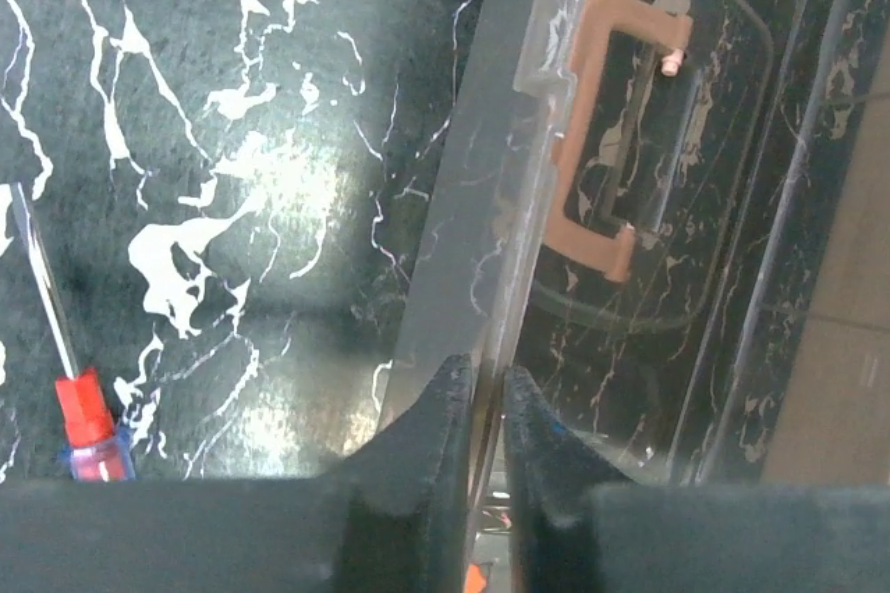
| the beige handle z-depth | 0.266 metres |
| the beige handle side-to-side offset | 0.056 metres right |
